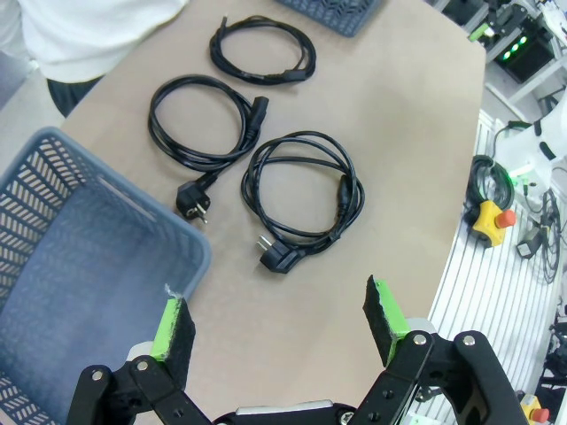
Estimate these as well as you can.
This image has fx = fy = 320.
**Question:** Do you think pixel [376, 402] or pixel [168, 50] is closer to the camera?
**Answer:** Looking at pixel [376, 402] and pixel [168, 50], the camera sits closer to pixel [376, 402].

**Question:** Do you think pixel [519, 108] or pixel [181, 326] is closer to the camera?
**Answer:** Looking at pixel [519, 108] and pixel [181, 326], the camera sits closer to pixel [181, 326].

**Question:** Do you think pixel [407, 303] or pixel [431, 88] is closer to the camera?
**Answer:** Looking at pixel [407, 303] and pixel [431, 88], the camera sits closer to pixel [407, 303].

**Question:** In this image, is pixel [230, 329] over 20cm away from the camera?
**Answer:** yes

